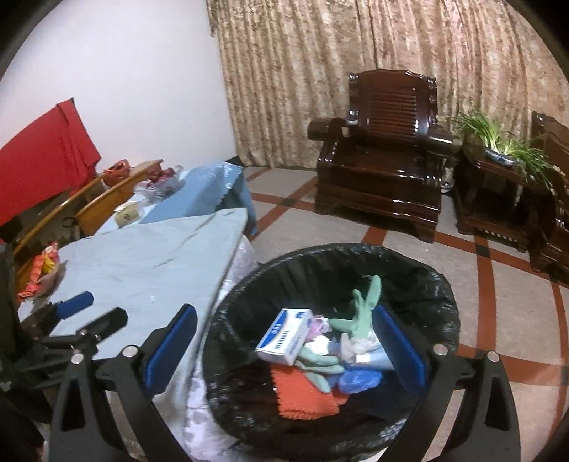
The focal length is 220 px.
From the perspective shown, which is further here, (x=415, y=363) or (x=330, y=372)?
(x=330, y=372)

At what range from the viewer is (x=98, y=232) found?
2.442ft

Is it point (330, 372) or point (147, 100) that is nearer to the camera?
point (330, 372)

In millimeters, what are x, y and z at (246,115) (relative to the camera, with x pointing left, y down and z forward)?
(447, -1484, 2215)

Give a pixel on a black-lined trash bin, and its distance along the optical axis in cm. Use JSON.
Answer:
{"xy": [437, 284], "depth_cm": 24.4}

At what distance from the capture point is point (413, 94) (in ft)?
3.636

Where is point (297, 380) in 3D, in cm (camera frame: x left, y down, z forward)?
(-2.2, 22.9, 31.2)

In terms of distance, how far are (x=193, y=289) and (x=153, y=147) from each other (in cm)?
195.5

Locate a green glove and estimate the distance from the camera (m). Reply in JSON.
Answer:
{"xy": [363, 313], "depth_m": 0.310}

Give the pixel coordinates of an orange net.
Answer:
[302, 391]

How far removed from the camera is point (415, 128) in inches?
47.44

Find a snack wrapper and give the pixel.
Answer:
[44, 270]

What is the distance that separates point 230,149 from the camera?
2508 millimetres

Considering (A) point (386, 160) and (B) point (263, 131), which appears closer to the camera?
(A) point (386, 160)

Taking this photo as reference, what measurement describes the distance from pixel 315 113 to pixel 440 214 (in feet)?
4.758

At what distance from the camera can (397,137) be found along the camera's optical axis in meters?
1.315

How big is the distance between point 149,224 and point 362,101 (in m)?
1.630

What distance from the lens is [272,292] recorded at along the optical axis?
37.2cm

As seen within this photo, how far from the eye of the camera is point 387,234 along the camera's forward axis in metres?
1.178

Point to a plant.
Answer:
(505, 146)

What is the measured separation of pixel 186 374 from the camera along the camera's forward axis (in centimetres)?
23.6

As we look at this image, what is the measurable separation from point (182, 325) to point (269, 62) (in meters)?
2.446
